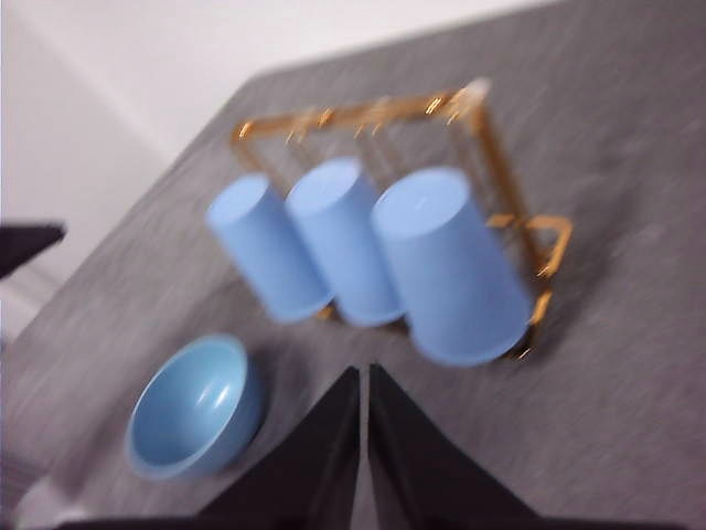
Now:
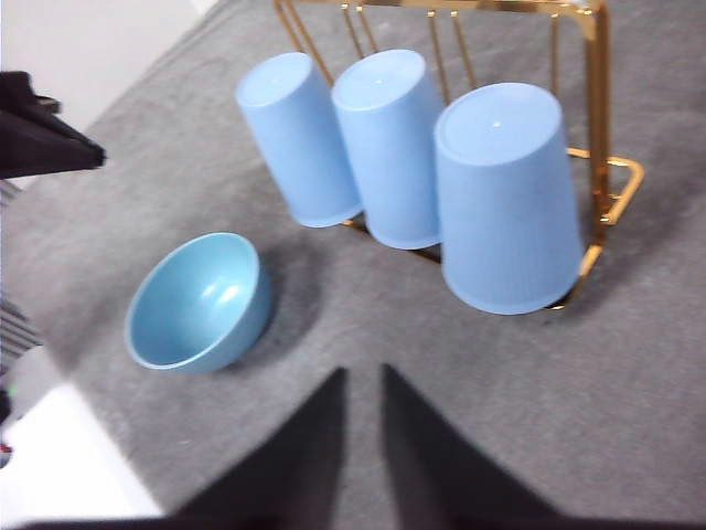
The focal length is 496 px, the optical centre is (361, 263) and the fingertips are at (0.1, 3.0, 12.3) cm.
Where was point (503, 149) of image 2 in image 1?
[430, 219]
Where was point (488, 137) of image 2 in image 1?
[416, 213]
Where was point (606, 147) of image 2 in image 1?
[518, 209]
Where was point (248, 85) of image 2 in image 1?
[217, 208]
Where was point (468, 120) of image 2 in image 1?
[398, 203]
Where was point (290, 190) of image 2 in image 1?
[266, 290]
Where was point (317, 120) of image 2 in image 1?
[278, 228]
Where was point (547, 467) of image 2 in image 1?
[545, 503]
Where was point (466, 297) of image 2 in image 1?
[438, 354]
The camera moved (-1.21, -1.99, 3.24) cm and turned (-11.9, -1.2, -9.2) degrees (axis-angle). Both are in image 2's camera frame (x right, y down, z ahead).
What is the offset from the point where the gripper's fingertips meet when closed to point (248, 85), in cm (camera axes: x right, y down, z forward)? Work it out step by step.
Match in image 1: (217, 208)
Lens distortion: small, but the parallax is too slight for a reliable depth
Depth ~ 33.4 cm
Right of the camera = (x - centre x) * depth / focal length = (248 - 361) * 33.4 / 496 = -7.6 cm
Down from the camera = (y - centre y) * depth / focal length = (85 - 263) * 33.4 / 496 = -12.0 cm
Offset = (right, down, depth) - fingertips = (-7.6, -12.0, 33.4) - (0.1, 3.0, 12.3) = (-7.7, -15.0, 21.1) cm
Between the fingers? no
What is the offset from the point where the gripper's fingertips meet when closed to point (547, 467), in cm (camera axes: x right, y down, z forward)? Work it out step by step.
Match in image 1: (545, 503)
Lens distortion: small
Without the rotation = (545, 503) rotated by (11.9, 1.2, 9.2) degrees = (512, 412)
Parallax in y = 412 - 467 = -55 px
Pixels from centre = 412 - 263 = 149 px
Depth = (focal length * move down - pixels from centre * move ahead) / parallax = (496 * (-1.99) - 149 * 3.24) / (-55) = (-987.04 - 482.76) / (-55) = -1469.8 / (-55) = 26.7 cm
Right of the camera = (x - centre x) * depth / focal length = (547 - 361) * 26.7 / 496 = 10.0 cm
Down from the camera = (y - centre y) * depth / focal length = (467 - 263) * 26.7 / 496 = 11.0 cm
Offset = (right, down, depth) - fingertips = (10.0, 11.0, 26.7) - (0.1, 3.0, 12.3) = (9.9, 8.0, 14.4) cm
Between the fingers? no
